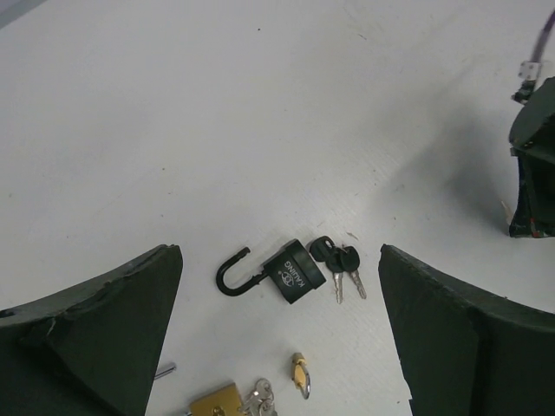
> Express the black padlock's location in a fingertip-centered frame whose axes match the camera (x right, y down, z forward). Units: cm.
[1.5, 4.3, 21.2]
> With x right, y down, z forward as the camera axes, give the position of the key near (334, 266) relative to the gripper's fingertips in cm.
[6.4, 4.5, 23.7]
